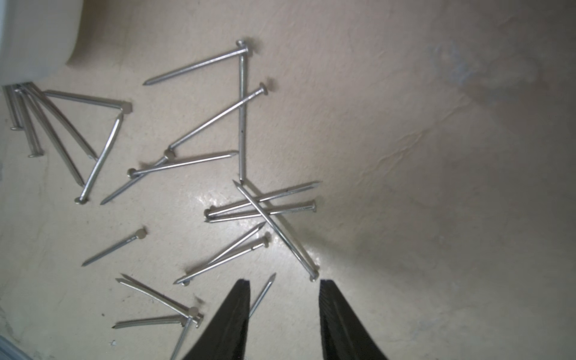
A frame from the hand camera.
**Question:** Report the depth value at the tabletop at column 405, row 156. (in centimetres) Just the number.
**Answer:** 10.6

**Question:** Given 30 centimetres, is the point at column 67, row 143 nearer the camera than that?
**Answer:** Yes.

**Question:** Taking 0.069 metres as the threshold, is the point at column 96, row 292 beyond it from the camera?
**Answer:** Yes.

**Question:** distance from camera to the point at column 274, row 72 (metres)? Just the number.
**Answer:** 0.111

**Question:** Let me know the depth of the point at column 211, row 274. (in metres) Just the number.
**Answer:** 0.143

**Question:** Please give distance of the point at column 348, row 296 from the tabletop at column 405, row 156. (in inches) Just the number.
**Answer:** 3.3

